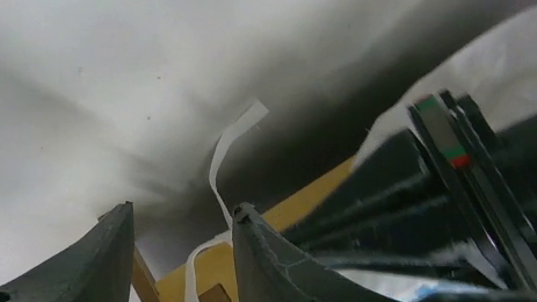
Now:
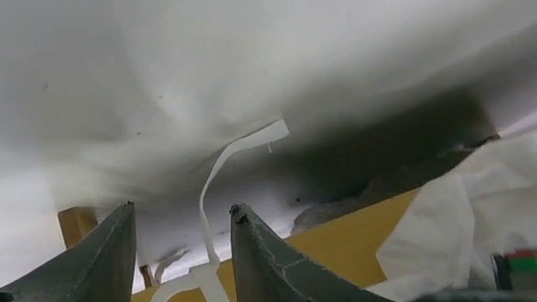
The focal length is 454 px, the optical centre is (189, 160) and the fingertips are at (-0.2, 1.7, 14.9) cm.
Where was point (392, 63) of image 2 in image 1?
[327, 36]
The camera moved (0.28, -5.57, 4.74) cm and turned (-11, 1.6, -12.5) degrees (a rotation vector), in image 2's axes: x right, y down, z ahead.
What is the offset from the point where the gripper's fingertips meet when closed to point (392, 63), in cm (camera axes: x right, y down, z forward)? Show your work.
Match in image 1: (327, 36)
Lens distortion: small
Without the rotation = (327, 36) rotated by (11, -1.6, 12.5) degrees = (357, -27)
Shift in y = -27 - 63 = -90 px
Pixels from centre = -27 - 160 = -187 px
Depth = (focal length · move down - pixels from centre · move ahead) / shift = (454 · (-5.57) - (-187) · 4.74) / (-90) = (-2528.78 - (-886.38)) / (-90) = -1642.4 / (-90) = 18.2 cm
Right of the camera = (x - centre x) · depth / focal length = (392 - 189) · 18.2 / 454 = 8.1 cm
Down from the camera = (y - centre y) · depth / focal length = (63 - 160) · 18.2 / 454 = -3.9 cm
From the fingertips = (right, down, depth) - fingertips = (8.1, -3.9, 18.2) - (-0.2, 1.7, 14.9) = (8.3, -5.6, 3.3) cm
Between the fingers? no
